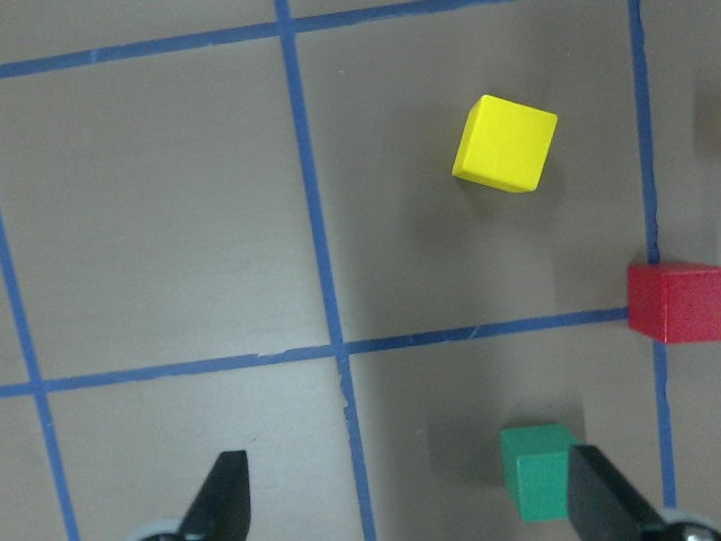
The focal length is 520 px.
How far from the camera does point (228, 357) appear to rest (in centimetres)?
39.8

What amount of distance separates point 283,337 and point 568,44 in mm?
294

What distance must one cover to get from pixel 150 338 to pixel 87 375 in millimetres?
58

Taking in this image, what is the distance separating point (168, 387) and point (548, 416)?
29.3 centimetres

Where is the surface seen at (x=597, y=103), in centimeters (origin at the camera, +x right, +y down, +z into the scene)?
(16.7, -12.1, 37.2)

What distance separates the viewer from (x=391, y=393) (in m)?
0.401

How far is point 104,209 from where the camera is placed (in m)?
0.384

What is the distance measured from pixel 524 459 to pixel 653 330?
12.5 cm

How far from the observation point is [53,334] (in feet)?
1.302

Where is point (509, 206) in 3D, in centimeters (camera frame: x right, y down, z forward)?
(10.7, -4.8, 38.2)

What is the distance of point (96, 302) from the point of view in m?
0.394

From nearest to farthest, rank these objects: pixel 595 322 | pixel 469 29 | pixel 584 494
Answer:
pixel 584 494, pixel 469 29, pixel 595 322

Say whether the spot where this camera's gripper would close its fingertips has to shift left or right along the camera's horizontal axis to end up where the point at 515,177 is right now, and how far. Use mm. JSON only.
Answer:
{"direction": "right", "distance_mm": 84}

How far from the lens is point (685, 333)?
1.129ft

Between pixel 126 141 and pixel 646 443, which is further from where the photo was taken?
pixel 646 443

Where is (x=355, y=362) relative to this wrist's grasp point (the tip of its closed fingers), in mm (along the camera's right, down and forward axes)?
(-19, 11, 238)

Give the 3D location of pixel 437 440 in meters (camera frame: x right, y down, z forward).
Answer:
(0.058, 0.130, 0.406)

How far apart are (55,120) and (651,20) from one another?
16.87 inches

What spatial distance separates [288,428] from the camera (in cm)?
40.6

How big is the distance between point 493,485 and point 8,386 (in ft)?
1.265

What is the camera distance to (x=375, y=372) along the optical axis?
399 mm

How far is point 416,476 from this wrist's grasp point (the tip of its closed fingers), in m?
0.271

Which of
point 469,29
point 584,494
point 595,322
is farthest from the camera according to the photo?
point 595,322

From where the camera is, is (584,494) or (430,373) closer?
(584,494)

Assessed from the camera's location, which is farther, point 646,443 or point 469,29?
point 646,443

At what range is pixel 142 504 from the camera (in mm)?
415

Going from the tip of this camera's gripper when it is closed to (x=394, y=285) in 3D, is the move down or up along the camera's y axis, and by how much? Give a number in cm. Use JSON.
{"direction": "up", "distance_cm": 4.8}
